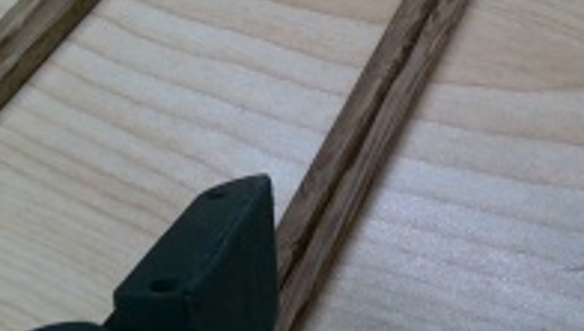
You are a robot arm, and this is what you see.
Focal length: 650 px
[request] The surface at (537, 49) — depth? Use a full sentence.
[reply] The camera is separated from the surface at (537, 49) by 15 centimeters.
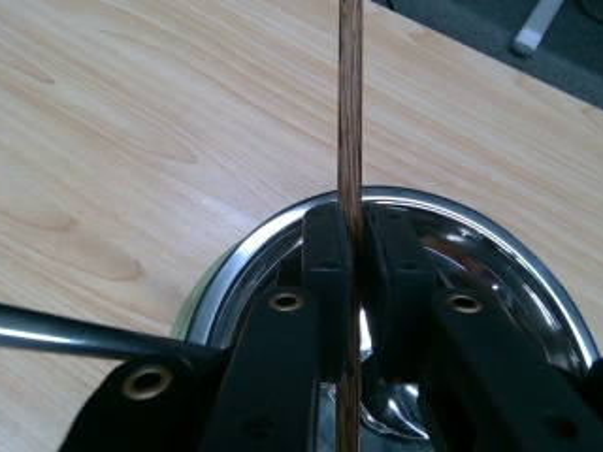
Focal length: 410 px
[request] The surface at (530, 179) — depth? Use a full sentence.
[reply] The camera is separated from the surface at (530, 179) by 23 centimeters.
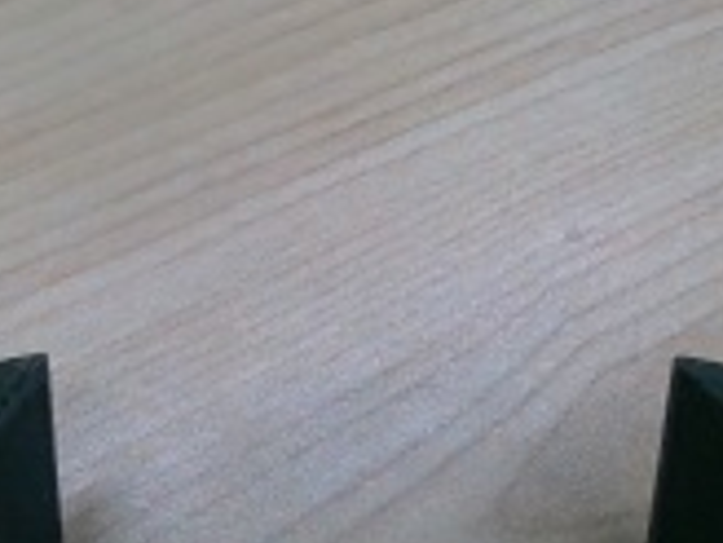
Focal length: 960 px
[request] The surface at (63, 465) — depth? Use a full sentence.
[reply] The camera is separated from the surface at (63, 465) by 11 centimeters.
